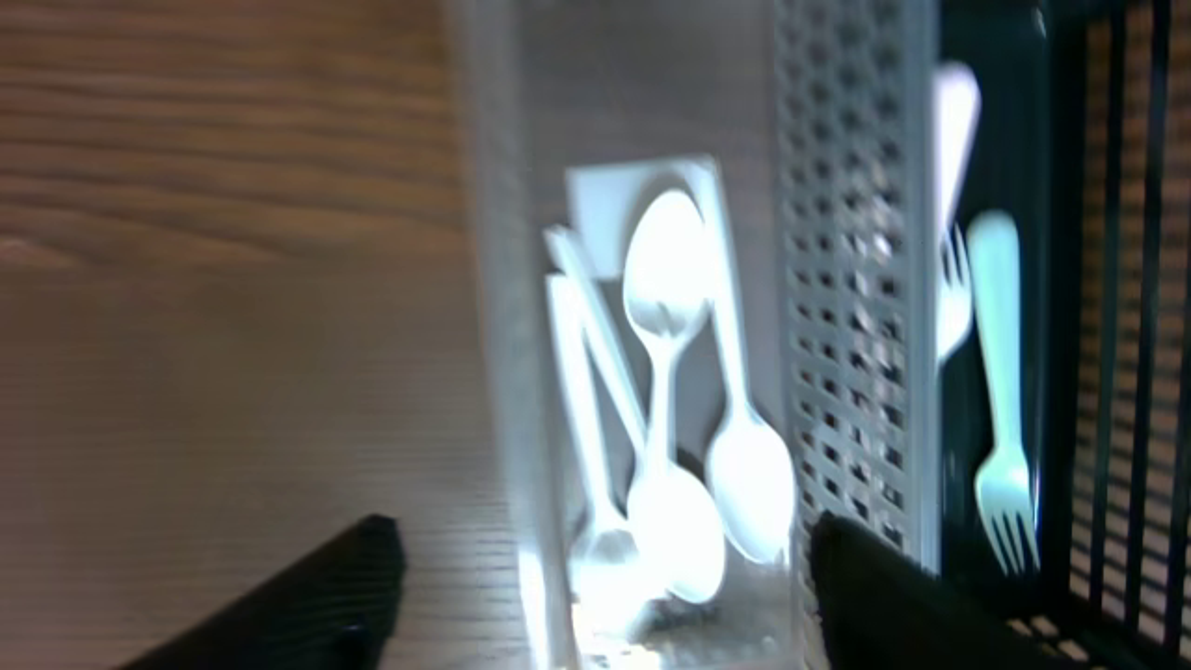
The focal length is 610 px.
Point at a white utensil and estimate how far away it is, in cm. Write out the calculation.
Pixel: (1002, 475)
Endpoints: (987, 212), (1010, 569)
Apparent span = √((1010 - 987)² + (569 - 212)²) = 358 px
Physical span ≈ 16.2 cm
Distance = focal length · physical span / apparent span = 610 · 16.2 / 358 = 27.6 cm
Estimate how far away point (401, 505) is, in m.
0.26
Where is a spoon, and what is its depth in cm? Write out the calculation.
Pixel: (676, 523)
Endpoints: (655, 200), (681, 598)
Apparent span = √((681 - 655)² + (598 - 200)²) = 399 px
Physical span ≈ 17.8 cm
Distance = focal length · physical span / apparent span = 610 · 17.8 / 399 = 27.2 cm
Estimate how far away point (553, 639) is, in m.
0.28
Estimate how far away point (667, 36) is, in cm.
24.0
